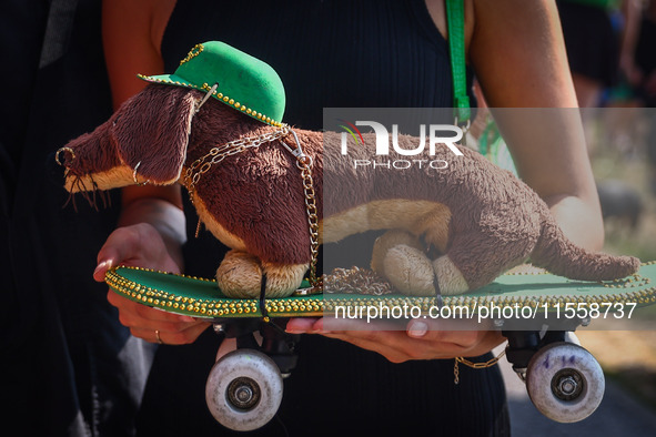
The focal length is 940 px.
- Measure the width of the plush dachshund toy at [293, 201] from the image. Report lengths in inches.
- About 4.7 inches across.
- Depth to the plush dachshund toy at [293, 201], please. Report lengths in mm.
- Maybe 675 millimetres.
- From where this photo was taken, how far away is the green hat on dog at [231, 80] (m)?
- I'd say 0.670 metres.
